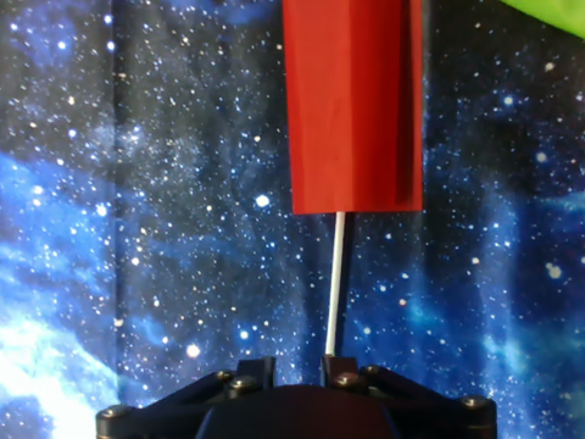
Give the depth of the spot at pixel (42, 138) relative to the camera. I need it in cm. 39.9 centimetres.
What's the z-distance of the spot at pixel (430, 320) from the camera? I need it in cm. 34.6 centimetres.
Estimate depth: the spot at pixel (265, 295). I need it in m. 0.369 metres.
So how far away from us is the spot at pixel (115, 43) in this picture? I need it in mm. 382 millimetres.
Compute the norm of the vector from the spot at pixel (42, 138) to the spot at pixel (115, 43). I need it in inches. 3.4 inches.
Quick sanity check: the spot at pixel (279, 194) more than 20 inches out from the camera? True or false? False.
